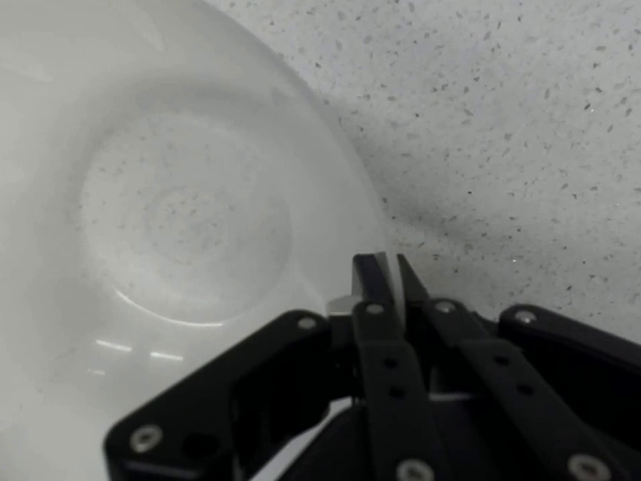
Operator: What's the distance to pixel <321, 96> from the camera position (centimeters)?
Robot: 21.3 centimeters
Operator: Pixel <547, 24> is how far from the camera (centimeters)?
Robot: 20.1 centimeters
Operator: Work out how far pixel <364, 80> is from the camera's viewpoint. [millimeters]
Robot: 210 millimeters
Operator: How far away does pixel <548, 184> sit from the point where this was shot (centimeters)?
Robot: 22.5 centimeters
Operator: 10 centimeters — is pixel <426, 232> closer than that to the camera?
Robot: nope
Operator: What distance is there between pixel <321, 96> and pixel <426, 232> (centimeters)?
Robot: 8.0 centimeters
